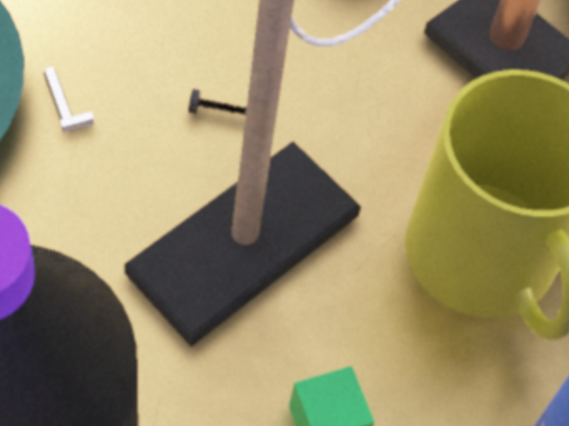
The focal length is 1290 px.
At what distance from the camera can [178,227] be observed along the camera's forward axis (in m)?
0.696

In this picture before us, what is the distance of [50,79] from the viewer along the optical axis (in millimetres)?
746

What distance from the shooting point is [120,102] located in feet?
2.463

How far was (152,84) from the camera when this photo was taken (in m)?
0.759

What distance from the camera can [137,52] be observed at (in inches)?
30.30
